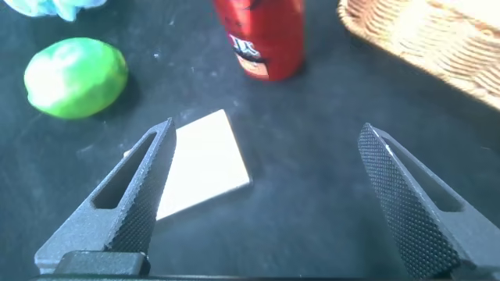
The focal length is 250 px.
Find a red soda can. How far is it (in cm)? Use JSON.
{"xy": [262, 23], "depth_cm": 15.2}
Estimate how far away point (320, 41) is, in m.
0.22
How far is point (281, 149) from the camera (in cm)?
20.9
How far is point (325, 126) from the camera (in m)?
0.21
